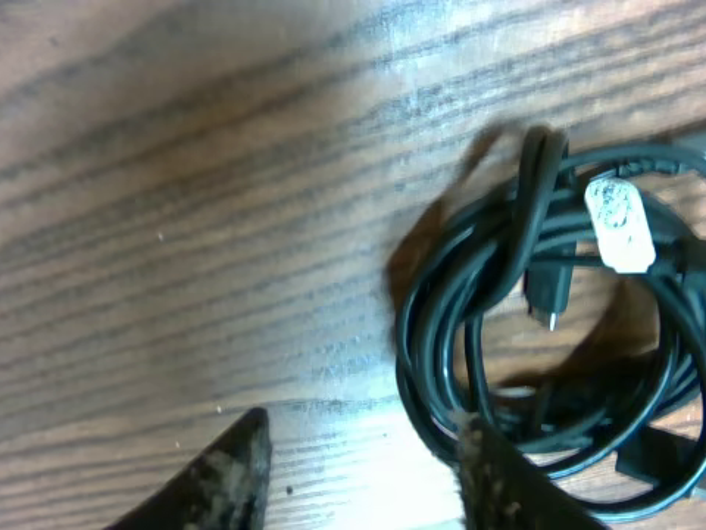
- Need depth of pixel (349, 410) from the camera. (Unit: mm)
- 157mm
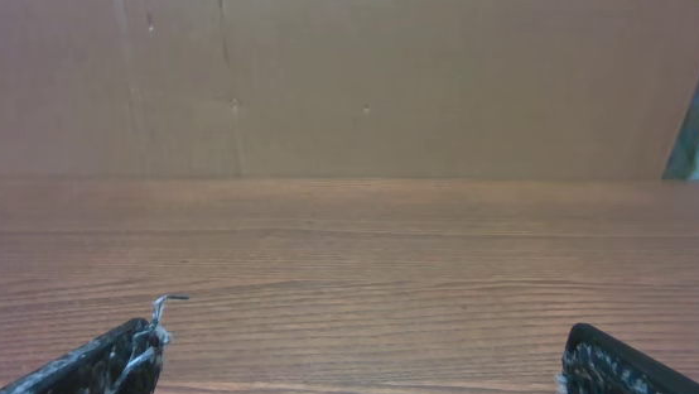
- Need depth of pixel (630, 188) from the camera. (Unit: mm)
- 575mm
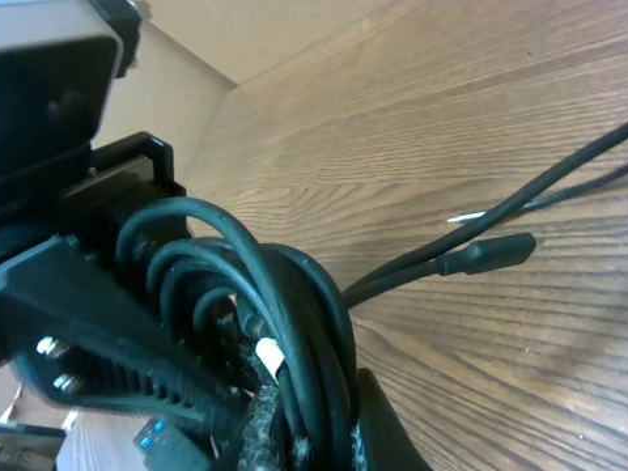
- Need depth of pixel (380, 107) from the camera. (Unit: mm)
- 436mm
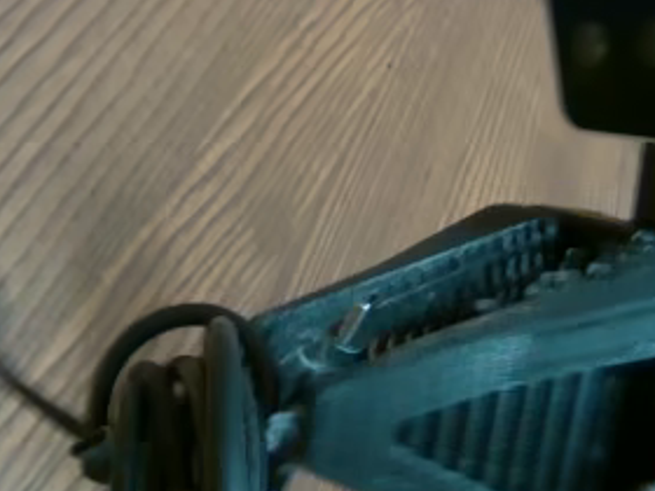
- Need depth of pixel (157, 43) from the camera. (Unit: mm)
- 373mm
